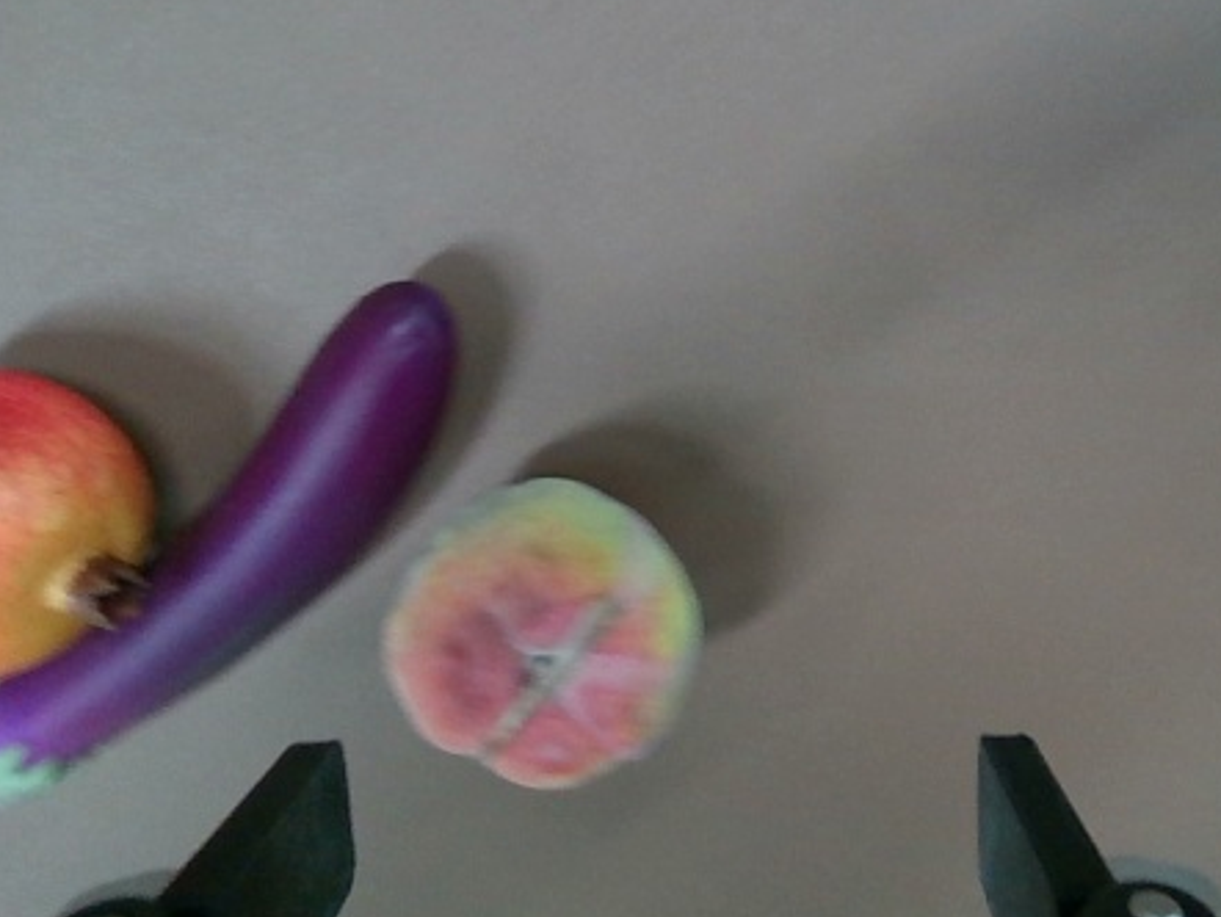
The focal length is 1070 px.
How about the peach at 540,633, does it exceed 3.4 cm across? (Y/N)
Y
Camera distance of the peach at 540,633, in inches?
9.8 in.
